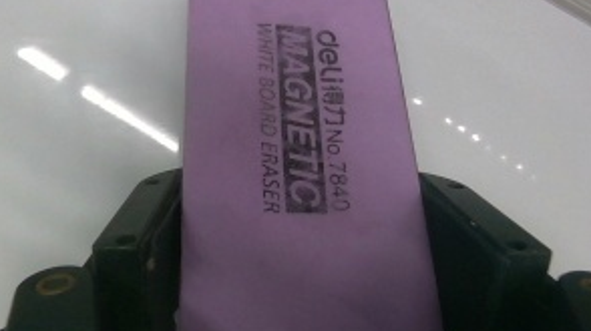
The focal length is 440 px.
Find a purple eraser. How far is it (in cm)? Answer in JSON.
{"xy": [310, 313], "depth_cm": 7.6}
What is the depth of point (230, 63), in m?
0.09
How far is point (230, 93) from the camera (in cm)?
8.6
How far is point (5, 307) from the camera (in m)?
0.10
